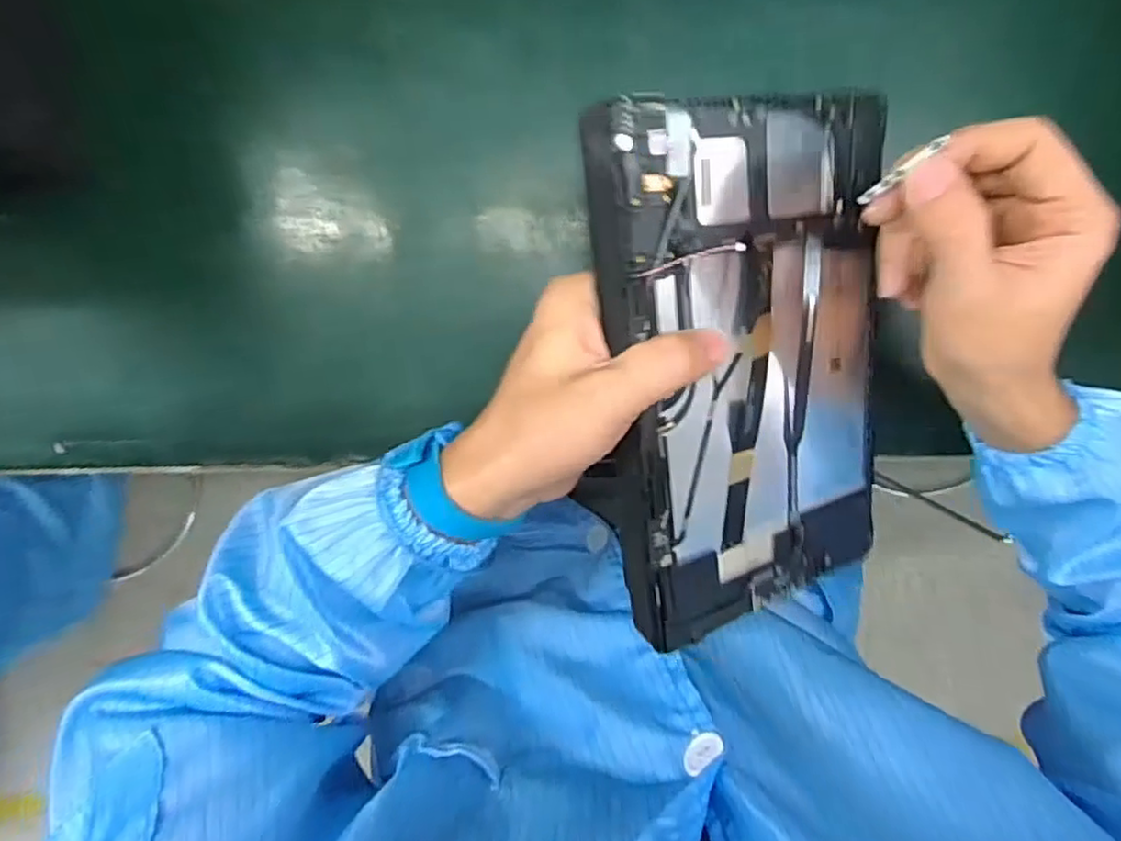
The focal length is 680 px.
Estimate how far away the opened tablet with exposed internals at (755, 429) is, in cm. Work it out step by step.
Edges: (701, 97), (691, 645)
True span ~ 25.7 cm
Span in the image = sqrt((701 - 691)**2 + (645 - 97)**2) = 548 px
Distance = focal length * true span / span in the image = 680 * 25.7 / 548 = 31.9 cm
